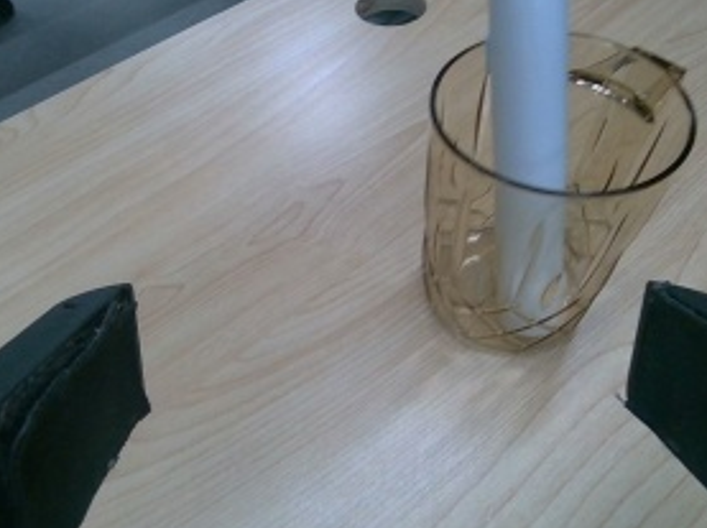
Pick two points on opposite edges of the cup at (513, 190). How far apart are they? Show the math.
Actual size ~ 6.9 cm
Edge pixels: (426, 187), (661, 197)
Size in the image = sqrt((661 - 426)**2 + (197 - 187)**2) = 235 px
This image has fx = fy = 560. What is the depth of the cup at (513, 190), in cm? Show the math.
Distance = focal length * actual size / size in the image = 560 * 6.9 / 235 = 16.4 cm
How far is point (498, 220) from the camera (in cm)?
16.4
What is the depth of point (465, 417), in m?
0.217
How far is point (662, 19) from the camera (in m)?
0.354
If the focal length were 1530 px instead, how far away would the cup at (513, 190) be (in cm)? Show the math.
Distance = focal length * actual size / size in the image = 1530 * 6.9 / 235 = 44.9 cm
